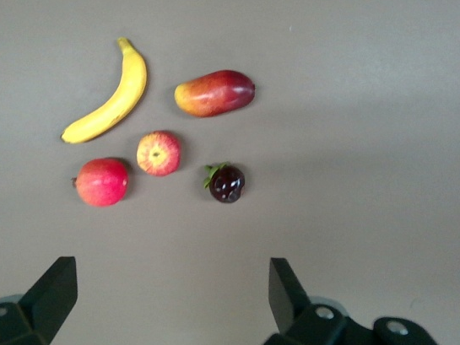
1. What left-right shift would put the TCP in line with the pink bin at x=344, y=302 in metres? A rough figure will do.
No pink bin in view
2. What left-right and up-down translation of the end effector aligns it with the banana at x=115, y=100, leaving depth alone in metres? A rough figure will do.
Left: 0.11 metres and up: 0.11 metres
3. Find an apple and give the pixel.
x=159, y=153
